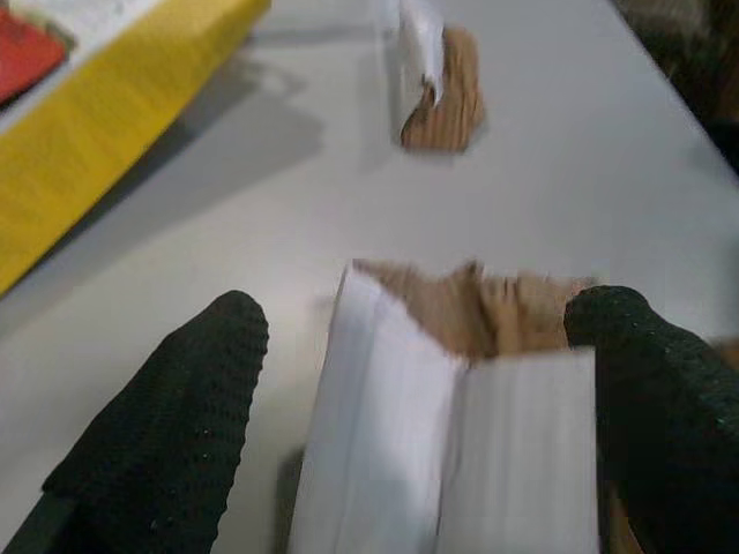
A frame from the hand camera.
Distance of point x=216, y=136 from the lens? I need it in meters. A rough figure will do.
0.20 meters
What's the z-distance of point x=366, y=515 from the camera? I need it in meters. A rough figure will do.
0.07 meters
Tell me how far into the scene point x=495, y=489 sits, measured from the camera. I need it in meters. A rough figure will do.
0.07 meters
Does point x=395, y=448 fall at a range of less than 0.05 meters from the camera? Yes or no?
No
Is point x=662, y=441 farther from the camera than point x=677, y=135? Yes or no?
No
Give me the depth of point x=341, y=314. I need it in meters. A rough figure will do.
0.09 meters
Based on this photo, what's the distance between point x=395, y=448 and point x=366, y=515? I need it in meters. A rough figure will do.
0.01 meters
